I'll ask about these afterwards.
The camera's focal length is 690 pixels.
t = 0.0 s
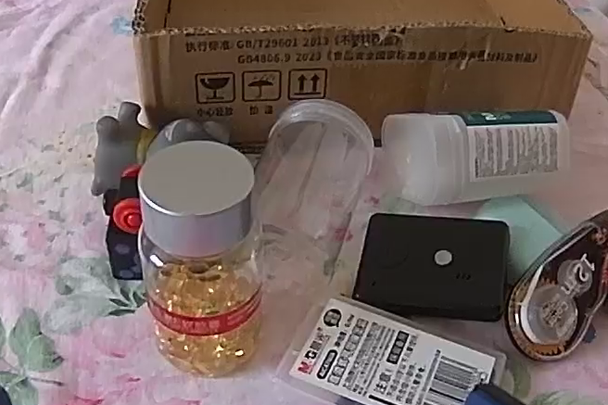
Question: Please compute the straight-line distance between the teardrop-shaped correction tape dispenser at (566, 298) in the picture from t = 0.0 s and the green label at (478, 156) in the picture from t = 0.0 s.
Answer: ~7.8 cm

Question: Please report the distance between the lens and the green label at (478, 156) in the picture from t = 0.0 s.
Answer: ~31.0 cm

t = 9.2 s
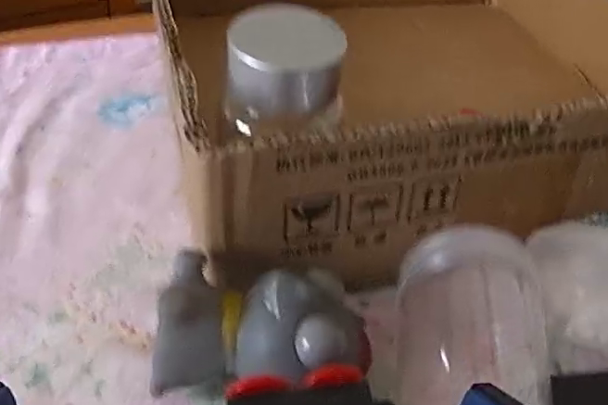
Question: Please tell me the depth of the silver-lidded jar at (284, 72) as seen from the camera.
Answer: ~21.1 cm

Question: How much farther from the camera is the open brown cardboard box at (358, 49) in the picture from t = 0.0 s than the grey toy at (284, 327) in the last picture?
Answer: 13.1 cm

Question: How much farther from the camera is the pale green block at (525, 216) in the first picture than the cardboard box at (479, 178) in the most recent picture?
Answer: 7.1 cm

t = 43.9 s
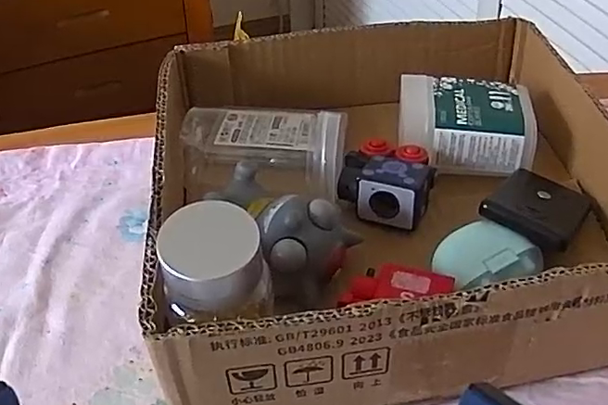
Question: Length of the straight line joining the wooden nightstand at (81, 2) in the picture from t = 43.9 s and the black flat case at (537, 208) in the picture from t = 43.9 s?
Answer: ~97.0 cm

